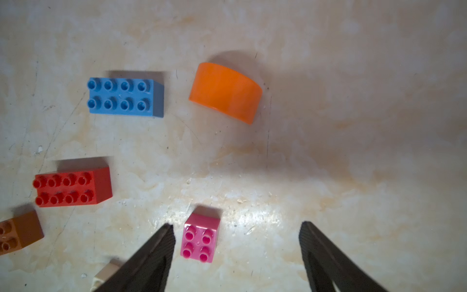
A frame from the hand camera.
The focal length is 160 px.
Prompt: Is the pink brick at 202,226's width bigger than 8 cm? Return a boolean.
Response: false

Prompt: In this picture, how far from the camera is the blue brick at 117,95? [cm]
Response: roughly 16.1 cm

Prompt: Straight-line distance, the blue brick at 117,95 to the pink brick at 202,226? [cm]
Response: roughly 14.6 cm

